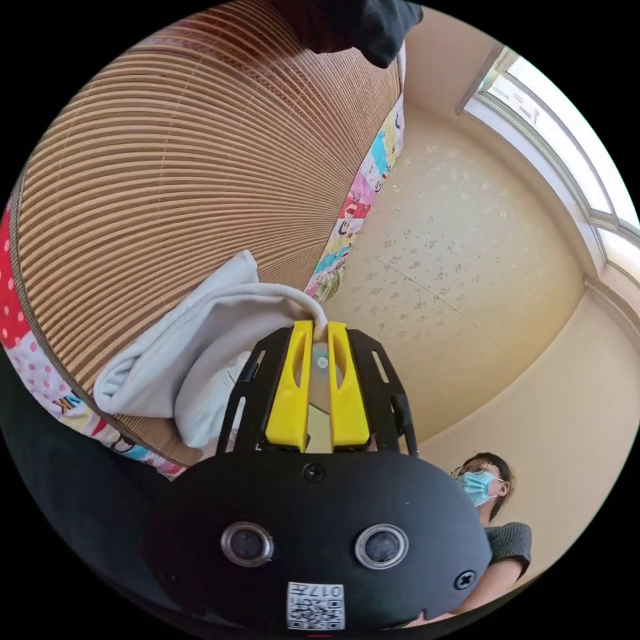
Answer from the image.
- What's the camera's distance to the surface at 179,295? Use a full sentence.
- In this image, the depth of the surface at 179,295 is roughly 0.202 m.
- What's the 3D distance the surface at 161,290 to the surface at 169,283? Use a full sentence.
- A straight line from the surface at 161,290 to the surface at 169,283 would be 0.013 m long.
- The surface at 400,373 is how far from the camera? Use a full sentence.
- Seen from the camera, the surface at 400,373 lies at a depth of 1.980 m.
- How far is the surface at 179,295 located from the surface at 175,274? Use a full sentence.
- The vector from the surface at 179,295 to the surface at 175,274 has a length of 0.034 m.
